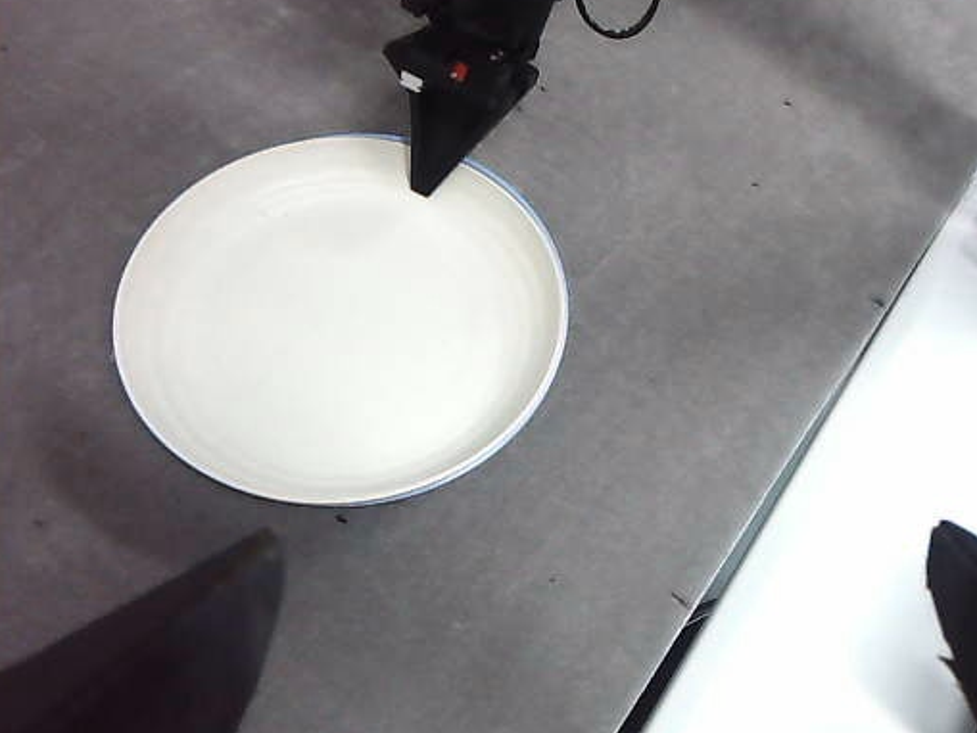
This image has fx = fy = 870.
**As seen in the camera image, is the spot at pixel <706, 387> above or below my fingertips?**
Above.

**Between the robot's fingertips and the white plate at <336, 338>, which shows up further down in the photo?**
The robot's fingertips.

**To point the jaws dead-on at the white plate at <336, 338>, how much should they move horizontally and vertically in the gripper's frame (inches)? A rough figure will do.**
Left by 5in and down by 3in.

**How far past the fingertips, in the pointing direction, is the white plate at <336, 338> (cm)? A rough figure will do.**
Around 30cm.

